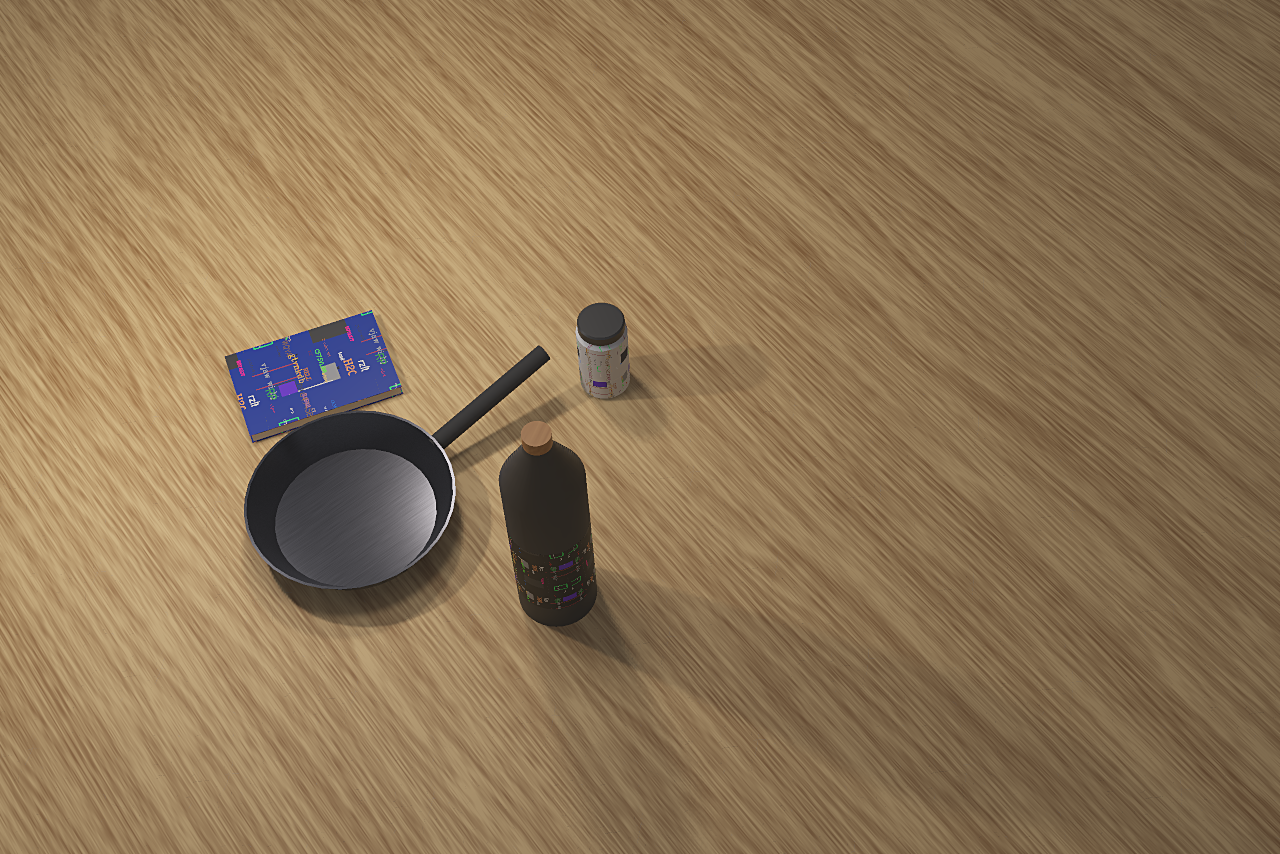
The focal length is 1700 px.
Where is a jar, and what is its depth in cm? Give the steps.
Pixel: (603, 350)
Edge pixels: (578, 352), (628, 349)
Size in the image = sqrt((628 - 578)^2 + (352 - 349)^2) = 50 px
True size ≈ 5.8 cm
Distance from the camera = focal length * true size / size in the image = 1700 * 5.8 / 50 = 197.2 cm
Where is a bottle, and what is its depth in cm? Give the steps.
Pixel: (549, 528)
Edge pixels: (507, 527), (589, 519)
Size in the image = sqrt((589 - 507)^2 + (527 - 519)^2) = 82 px
True size ≈ 8.3 cm
Distance from the camera = focal length * true size / size in the image = 1700 * 8.3 / 82 = 172.1 cm
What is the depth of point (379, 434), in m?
2.004
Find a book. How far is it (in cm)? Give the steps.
Pixel: (312, 375)
Edge pixels: (238, 399), (387, 351)
Size in the image = sqrt((387 - 238)^2 + (399 - 351)^2) = 157 px
True size ≈ 18.8 cm
Distance from the camera = focal length * true size / size in the image = 1700 * 18.8 / 157 = 203.6 cm
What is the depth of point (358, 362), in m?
2.074
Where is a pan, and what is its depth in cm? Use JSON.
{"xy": [361, 491], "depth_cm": 198.0}
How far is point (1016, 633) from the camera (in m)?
1.856
